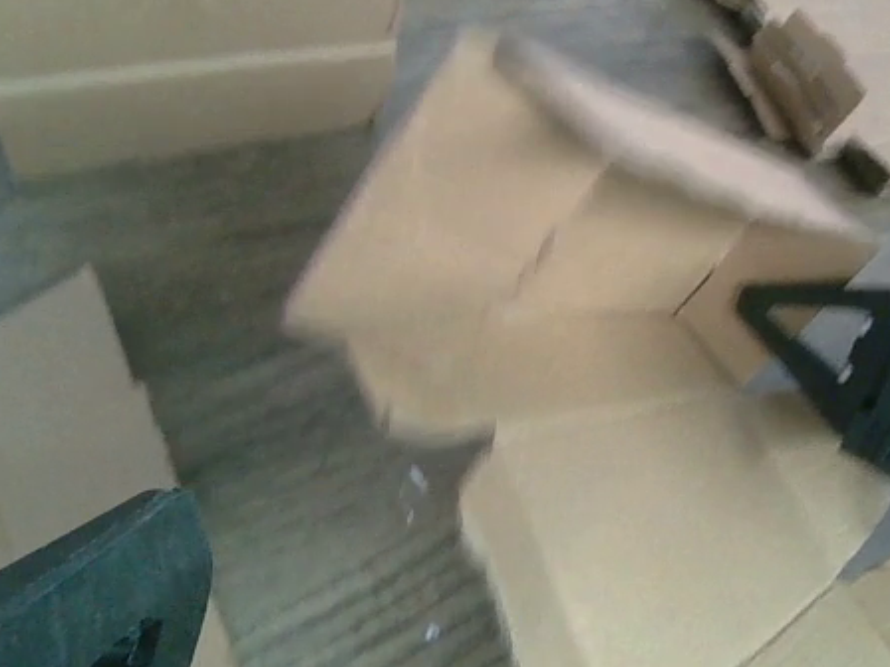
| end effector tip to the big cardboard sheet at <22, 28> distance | 31 cm |
